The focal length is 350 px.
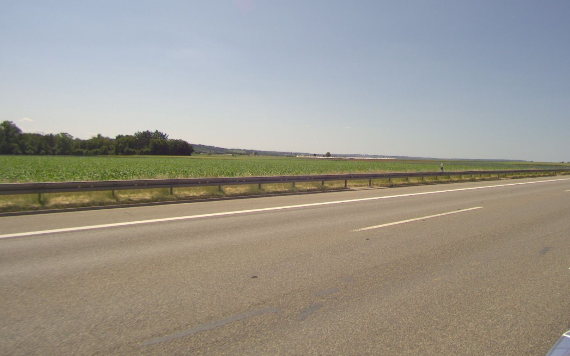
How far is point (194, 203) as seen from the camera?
1240 centimetres

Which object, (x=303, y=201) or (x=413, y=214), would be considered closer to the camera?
(x=413, y=214)

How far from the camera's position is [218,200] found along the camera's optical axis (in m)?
13.5

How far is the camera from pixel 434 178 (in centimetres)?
2562

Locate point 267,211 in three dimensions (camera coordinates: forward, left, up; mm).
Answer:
(10309, 512, -946)

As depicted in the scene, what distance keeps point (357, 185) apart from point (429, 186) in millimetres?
4269

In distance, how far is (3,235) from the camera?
7.06m

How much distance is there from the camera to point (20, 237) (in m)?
6.88

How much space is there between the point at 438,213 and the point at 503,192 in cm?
916

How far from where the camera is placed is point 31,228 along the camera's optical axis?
7.71m

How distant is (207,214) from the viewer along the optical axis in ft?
32.0

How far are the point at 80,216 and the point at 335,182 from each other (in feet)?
45.2

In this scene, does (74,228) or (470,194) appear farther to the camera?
(470,194)

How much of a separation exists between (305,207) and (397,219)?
3202mm

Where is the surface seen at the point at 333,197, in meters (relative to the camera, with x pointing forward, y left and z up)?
(14.42, -1.99, -0.76)

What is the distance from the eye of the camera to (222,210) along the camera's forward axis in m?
10.5

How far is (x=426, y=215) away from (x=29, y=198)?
11.5 m

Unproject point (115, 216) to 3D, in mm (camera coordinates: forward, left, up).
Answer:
(9449, 4501, -968)

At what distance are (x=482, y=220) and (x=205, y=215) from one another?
287 inches

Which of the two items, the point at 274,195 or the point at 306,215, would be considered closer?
the point at 306,215

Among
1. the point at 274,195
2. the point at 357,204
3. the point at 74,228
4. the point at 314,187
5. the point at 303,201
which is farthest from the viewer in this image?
the point at 314,187

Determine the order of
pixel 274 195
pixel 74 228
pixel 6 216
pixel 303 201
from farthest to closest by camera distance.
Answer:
pixel 274 195 → pixel 303 201 → pixel 6 216 → pixel 74 228

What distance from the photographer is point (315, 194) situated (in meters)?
15.7
